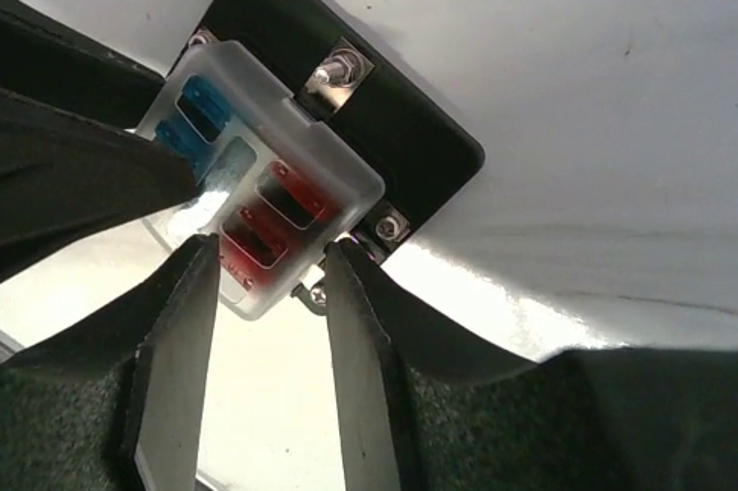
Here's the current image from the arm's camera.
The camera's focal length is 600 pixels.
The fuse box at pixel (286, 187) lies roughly 0.7 inches from the fingertips.
